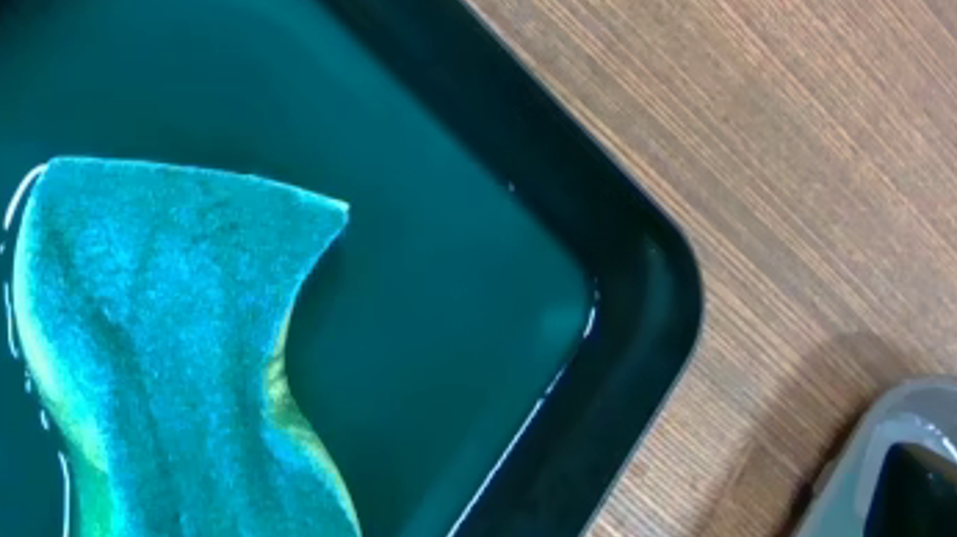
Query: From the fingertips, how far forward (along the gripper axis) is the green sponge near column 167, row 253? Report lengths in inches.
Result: 3.5 inches
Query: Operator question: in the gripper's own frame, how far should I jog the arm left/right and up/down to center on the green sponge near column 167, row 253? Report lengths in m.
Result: 0.052 metres to the left, 0.024 metres down
